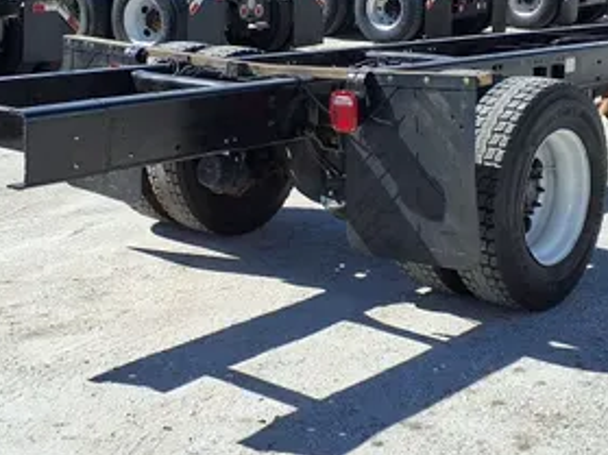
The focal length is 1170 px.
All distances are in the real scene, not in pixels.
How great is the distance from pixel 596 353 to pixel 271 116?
1515 millimetres

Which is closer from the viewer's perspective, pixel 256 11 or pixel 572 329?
pixel 572 329

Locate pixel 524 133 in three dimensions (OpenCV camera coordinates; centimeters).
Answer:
(84, -36, 441)

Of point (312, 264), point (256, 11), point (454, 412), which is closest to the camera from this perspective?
point (454, 412)

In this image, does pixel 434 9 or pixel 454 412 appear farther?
pixel 434 9

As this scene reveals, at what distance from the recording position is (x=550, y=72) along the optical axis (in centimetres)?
583

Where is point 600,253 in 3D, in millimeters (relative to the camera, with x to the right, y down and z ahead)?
(1446, 125, 5713)

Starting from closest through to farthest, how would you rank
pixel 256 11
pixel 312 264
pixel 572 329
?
pixel 572 329
pixel 312 264
pixel 256 11

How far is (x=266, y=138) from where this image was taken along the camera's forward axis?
14.8 ft

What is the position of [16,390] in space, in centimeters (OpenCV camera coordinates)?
(-97, 55, 404)

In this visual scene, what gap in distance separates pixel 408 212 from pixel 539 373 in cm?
74

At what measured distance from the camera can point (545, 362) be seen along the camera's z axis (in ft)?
14.2

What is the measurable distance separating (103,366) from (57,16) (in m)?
6.51

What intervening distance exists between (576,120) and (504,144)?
0.63 m

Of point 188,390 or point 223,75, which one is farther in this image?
point 223,75

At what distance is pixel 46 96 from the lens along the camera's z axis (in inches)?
187

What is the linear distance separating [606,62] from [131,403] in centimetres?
363

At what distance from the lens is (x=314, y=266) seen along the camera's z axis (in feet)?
17.9

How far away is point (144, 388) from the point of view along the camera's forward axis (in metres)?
4.06

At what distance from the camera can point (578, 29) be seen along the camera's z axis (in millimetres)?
8042

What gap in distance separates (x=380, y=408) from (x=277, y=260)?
1.73 metres

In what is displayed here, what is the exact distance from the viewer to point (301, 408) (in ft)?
12.8

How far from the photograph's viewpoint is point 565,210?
4961 millimetres
